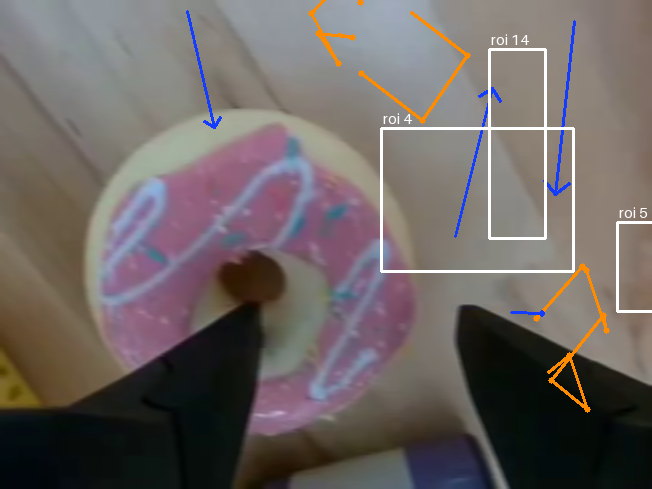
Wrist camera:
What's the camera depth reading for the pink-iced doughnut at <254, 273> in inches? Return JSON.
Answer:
{"answer_in": 4.3}
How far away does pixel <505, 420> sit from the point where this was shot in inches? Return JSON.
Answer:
{"answer_in": 3.3}
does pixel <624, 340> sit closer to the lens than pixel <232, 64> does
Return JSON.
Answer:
{"answer": false}
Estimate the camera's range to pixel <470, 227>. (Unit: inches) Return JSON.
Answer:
{"answer_in": 5.1}
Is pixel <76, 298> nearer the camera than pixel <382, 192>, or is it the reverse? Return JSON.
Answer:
{"answer": "pixel <382, 192>"}
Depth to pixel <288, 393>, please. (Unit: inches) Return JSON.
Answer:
{"answer_in": 4.3}
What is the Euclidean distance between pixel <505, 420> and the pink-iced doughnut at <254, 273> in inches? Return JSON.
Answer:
{"answer_in": 2.5}
